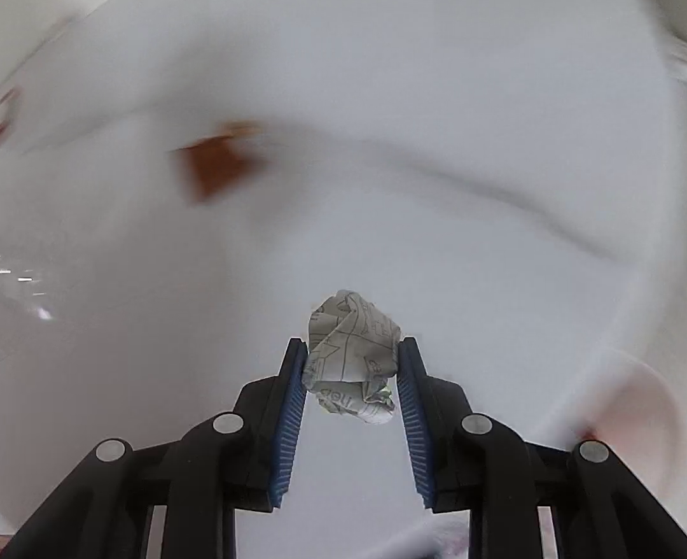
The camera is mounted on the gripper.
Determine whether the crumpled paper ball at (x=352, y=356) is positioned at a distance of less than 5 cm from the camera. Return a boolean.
False
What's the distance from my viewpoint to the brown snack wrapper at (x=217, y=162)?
About 28.8 cm.
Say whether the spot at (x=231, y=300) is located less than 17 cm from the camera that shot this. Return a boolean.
False
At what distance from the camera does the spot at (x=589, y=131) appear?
About 22.4 cm.
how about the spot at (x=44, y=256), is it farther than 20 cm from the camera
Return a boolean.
True
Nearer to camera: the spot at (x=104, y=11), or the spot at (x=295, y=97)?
The closer one is the spot at (x=295, y=97).
